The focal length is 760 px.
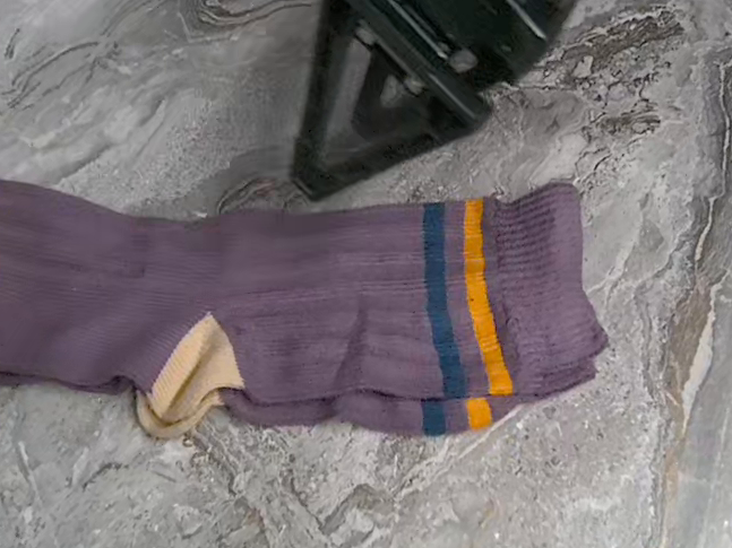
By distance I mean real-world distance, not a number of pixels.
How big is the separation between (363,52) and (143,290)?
0.150m

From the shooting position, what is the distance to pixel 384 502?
0.298 m

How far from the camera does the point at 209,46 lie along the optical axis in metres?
0.429

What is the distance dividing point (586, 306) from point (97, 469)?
22.0 centimetres

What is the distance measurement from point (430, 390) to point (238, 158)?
152 millimetres

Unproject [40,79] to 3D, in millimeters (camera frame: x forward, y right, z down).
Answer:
(421, -181, -100)

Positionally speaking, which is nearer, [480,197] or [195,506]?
[195,506]

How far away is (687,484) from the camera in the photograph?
11.80 inches

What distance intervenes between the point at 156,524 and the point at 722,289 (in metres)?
0.261

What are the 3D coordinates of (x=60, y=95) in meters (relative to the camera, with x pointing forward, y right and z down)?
(0.414, -0.167, -0.090)

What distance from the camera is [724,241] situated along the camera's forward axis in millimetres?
356

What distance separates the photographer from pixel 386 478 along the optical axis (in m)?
0.303

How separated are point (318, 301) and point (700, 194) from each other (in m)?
0.189

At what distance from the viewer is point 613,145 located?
0.386 metres

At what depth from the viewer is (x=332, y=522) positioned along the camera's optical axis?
294 millimetres

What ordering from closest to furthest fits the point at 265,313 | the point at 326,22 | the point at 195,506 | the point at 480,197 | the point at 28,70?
the point at 326,22 < the point at 195,506 < the point at 265,313 < the point at 480,197 < the point at 28,70

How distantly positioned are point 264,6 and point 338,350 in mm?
213

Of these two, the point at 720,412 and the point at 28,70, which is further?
the point at 28,70

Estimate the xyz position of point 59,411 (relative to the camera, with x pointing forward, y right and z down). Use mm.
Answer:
(321, -132, 56)

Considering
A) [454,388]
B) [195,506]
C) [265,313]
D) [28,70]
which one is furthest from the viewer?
[28,70]

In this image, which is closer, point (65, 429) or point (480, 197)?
point (65, 429)

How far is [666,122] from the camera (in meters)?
0.392

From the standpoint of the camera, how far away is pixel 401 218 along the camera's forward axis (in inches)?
14.42
